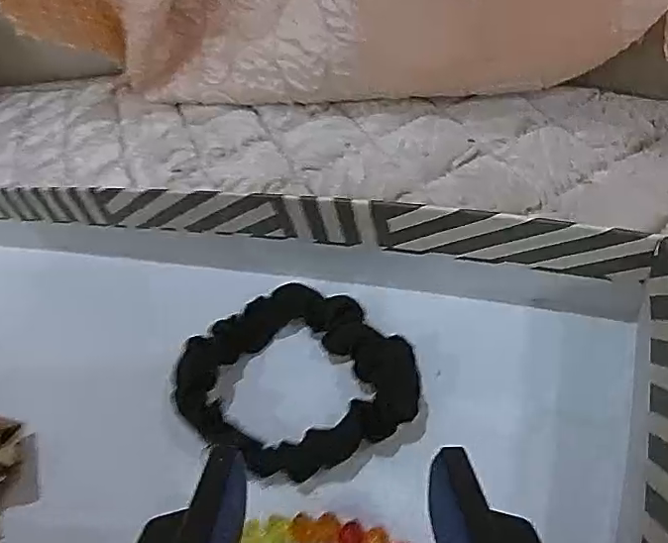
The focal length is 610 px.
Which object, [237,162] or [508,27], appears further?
[237,162]

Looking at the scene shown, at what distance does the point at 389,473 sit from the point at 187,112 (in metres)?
0.205

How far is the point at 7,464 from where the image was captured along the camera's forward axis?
0.555 ft

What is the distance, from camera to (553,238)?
6.07 inches

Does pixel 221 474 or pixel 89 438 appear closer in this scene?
pixel 221 474

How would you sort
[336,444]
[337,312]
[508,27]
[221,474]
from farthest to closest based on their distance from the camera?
[508,27] > [337,312] > [336,444] > [221,474]

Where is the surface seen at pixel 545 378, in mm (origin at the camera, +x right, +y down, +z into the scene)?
(60, 29, 163)

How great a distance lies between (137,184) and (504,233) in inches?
6.62

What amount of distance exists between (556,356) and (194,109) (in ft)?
0.679

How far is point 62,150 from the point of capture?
0.981 feet

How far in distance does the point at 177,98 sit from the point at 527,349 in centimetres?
21.3

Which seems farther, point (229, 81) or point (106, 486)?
point (229, 81)

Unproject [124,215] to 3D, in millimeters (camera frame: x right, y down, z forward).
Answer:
(-74, -20, 206)

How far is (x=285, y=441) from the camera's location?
0.159 m

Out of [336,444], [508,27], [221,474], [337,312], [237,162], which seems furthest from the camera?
[237,162]

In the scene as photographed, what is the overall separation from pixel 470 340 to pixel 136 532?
0.376 ft

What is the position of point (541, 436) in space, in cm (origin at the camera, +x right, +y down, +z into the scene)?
(5.6, 4.4, 15.4)

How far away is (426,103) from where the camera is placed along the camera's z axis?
248 millimetres

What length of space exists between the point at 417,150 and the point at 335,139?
36mm

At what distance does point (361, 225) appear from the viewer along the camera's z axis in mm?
175

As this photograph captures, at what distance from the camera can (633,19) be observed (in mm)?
176

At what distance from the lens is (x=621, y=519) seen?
0.435ft

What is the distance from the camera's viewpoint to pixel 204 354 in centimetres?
17.7
